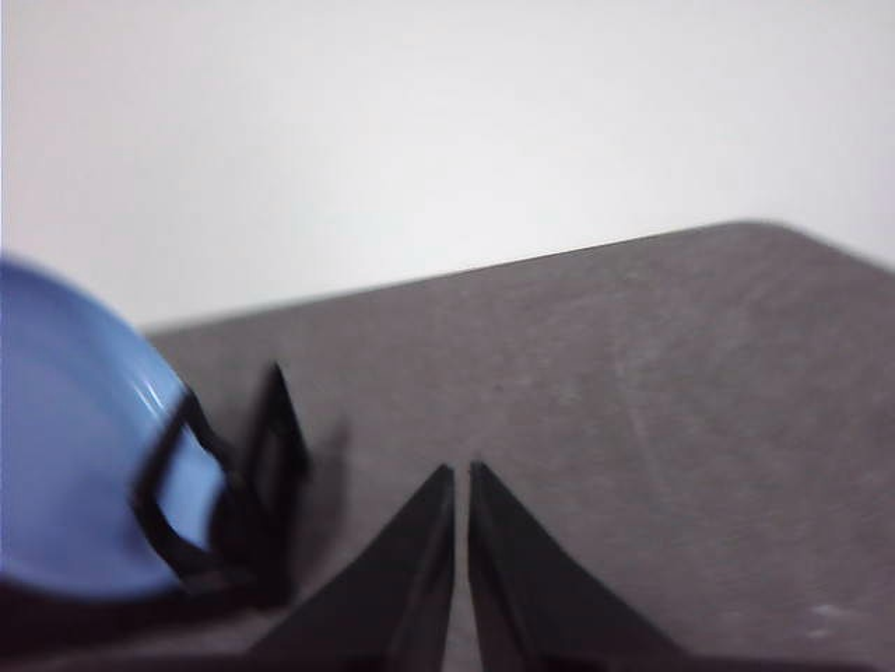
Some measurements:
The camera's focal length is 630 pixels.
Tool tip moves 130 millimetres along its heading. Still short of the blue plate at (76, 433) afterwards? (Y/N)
Y
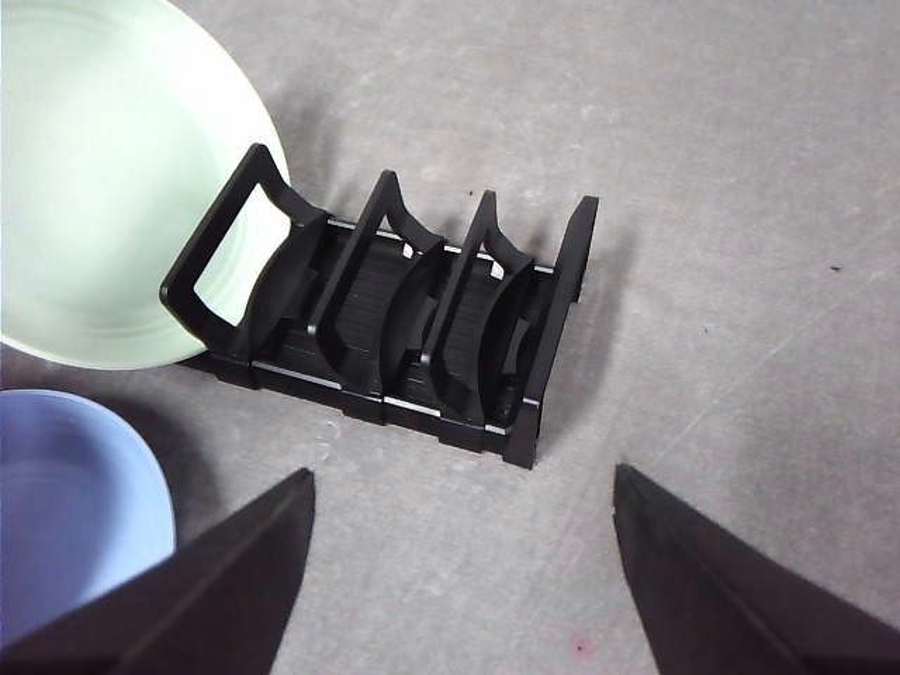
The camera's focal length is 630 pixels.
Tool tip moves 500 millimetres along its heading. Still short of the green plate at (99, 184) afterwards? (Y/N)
N
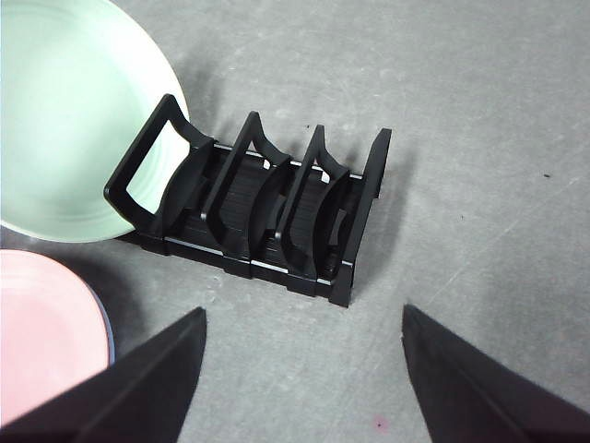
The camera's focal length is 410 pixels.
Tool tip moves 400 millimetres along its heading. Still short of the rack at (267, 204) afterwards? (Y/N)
N
